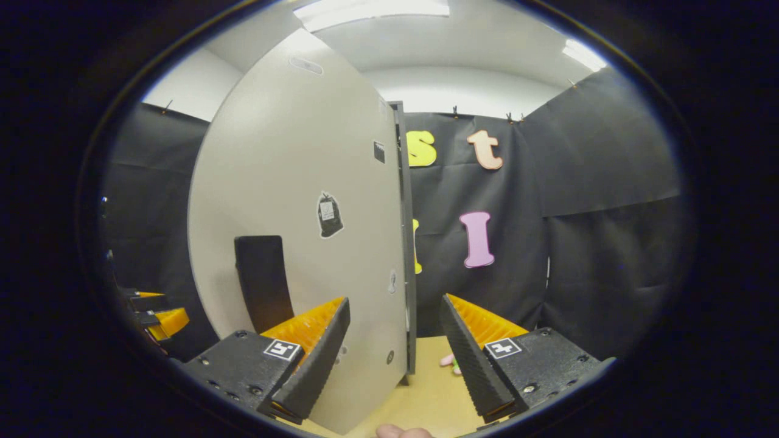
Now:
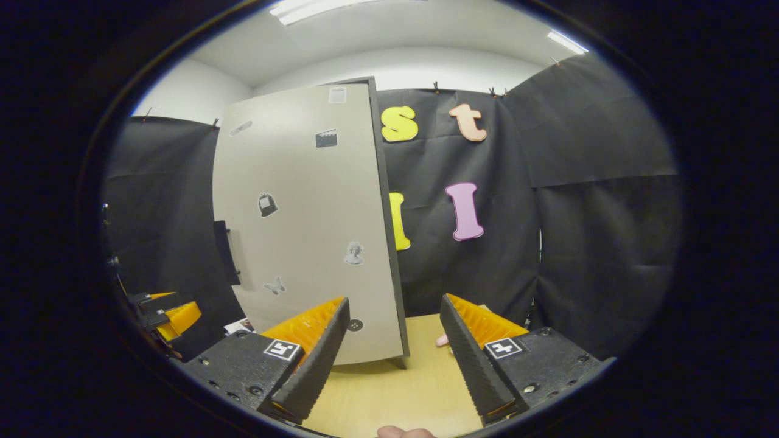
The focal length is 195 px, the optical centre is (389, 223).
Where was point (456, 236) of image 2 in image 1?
[467, 263]
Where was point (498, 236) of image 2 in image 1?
[508, 264]
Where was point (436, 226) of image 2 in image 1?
[448, 253]
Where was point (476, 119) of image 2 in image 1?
[492, 146]
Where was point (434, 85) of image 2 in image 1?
[454, 109]
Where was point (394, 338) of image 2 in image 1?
[402, 357]
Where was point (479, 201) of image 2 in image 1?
[492, 230]
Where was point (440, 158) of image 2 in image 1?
[456, 186]
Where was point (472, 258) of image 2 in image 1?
[481, 285]
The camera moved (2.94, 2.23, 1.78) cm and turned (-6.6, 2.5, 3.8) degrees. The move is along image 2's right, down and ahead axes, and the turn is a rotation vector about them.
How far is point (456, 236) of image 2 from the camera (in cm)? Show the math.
Match in image 1: (467, 263)
Lens distortion: too large to triangulate
Depth by eye ≈ 85.8 cm
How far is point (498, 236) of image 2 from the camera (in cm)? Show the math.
Match in image 1: (508, 264)
Lens distortion: too large to triangulate
Depth by eye ≈ 83.4 cm
